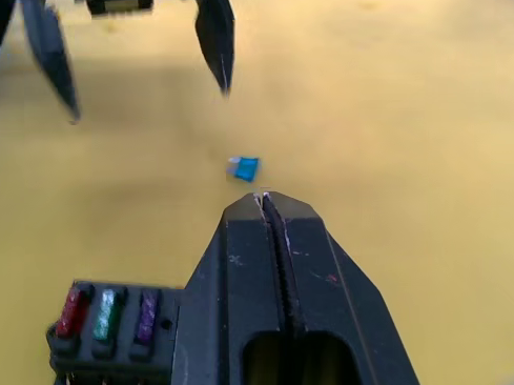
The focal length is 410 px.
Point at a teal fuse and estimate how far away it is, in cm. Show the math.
Pixel: (110, 303)
Opposite edges: (102, 341), (113, 292)
Size in the image = √((113 - 102)² + (341 - 292)²) = 50 px
Physical size ≈ 2.0 cm
Distance from the camera = focal length × physical size / size in the image = 410 × 2.0 / 50 = 16.4 cm
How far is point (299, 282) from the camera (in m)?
0.06
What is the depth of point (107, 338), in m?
0.16
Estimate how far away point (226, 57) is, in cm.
21.0
